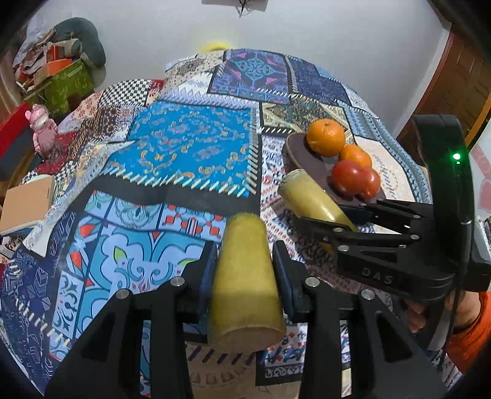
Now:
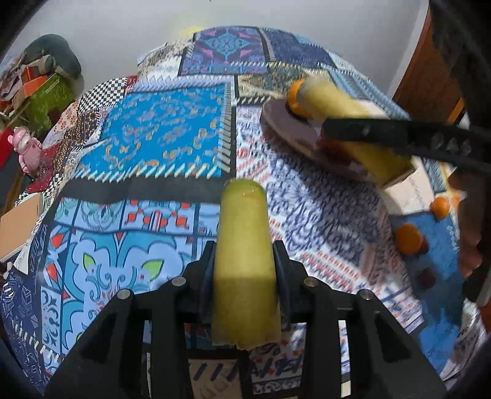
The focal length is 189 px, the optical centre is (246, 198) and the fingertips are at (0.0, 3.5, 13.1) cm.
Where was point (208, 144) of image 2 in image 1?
[239, 167]
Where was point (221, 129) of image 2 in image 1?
[250, 155]
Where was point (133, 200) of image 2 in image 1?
[171, 206]
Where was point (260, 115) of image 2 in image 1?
[282, 148]
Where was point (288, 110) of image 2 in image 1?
[306, 146]
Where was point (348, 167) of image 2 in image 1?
[352, 204]
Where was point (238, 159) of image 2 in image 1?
[262, 184]
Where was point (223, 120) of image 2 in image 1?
[252, 147]
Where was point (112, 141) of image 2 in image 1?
[147, 147]
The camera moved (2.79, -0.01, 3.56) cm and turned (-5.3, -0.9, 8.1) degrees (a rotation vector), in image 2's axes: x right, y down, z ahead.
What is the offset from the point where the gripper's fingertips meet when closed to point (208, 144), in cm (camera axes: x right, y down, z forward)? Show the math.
In image 1: (239, 167)
Lens distortion: small
Corrected for the turn = (239, 167) rotated by (5.3, 0.9, -8.1) degrees = (236, 150)
Parallax in x = 236 - 208 = 28 px
Pixels from centre = 236 - 246 = -10 px
Depth = (focal length * move right - pixels from centre * move ahead) / parallax = (189 * 2.79 - (-10) * 3.56) / 28 = (527.31 - (-35.6)) / 28 = 562.91 / 28 = 20.1 cm
Right of the camera: about -4.2 cm
Down from the camera: about -5.9 cm
Offset = (right, down, depth) - fingertips = (-4.2, -5.9, 20.1) - (0.0, 3.5, 13.1) = (-4.2, -9.4, 7.0) cm
If I closed now, would that point be between the fingertips? no
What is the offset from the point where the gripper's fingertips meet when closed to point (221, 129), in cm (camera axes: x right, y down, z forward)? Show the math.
In image 1: (250, 155)
Lens distortion: small
Corrected for the turn = (250, 155) rotated by (5.3, 0.9, -8.1) degrees = (246, 136)
Parallax in x = 246 - 221 = 25 px
Pixels from centre = 246 - 246 = 0 px
Depth = (focal length * move right - pixels from centre * move ahead) / parallax = (189 * 2.79 - 0 * 3.56) / 25 = (527.31 - 0) / 25 = 527.31 / 25 = 21.1 cm
Right of the camera: about -2.9 cm
Down from the camera: about -8.1 cm
Offset = (right, down, depth) - fingertips = (-2.9, -8.1, 21.1) - (0.0, 3.5, 13.1) = (-2.9, -11.6, 8.0) cm
If I closed now, would that point be between the fingertips? no
